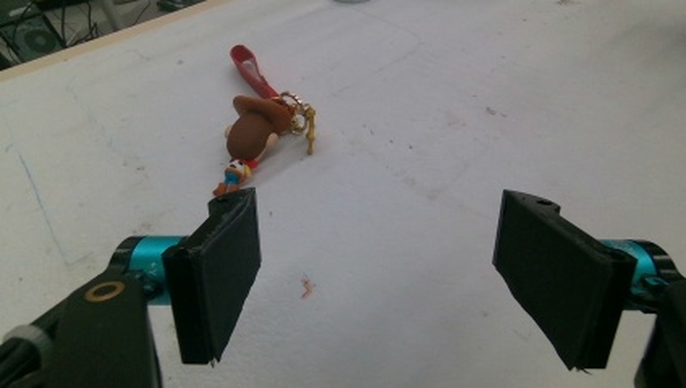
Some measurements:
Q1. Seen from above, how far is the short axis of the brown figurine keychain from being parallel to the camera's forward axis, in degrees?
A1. 83 deg

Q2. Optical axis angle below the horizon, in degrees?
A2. 50 deg

